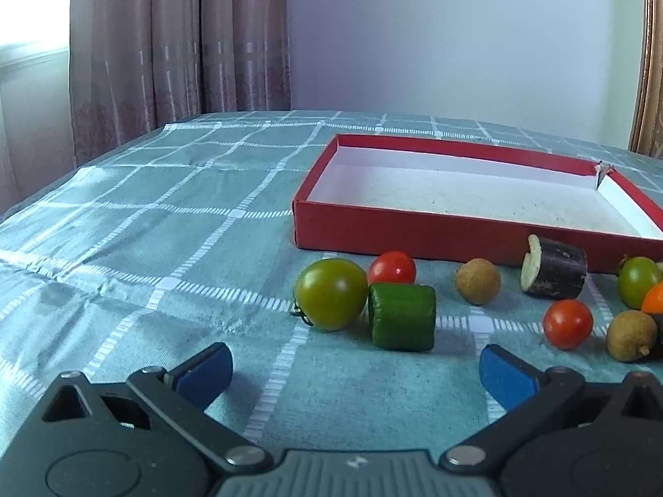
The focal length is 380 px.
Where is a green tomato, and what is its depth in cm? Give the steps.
Location: (332, 289)
Endpoints: (330, 258), (330, 330)
Apparent size = 330 - 258 = 72 px
Real size: about 3.4 cm
Distance = focal length * real size / apparent size = 380 * 3.4 / 72 = 17.9 cm
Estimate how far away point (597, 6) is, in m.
0.781
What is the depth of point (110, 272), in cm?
21.3
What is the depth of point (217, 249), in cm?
24.8
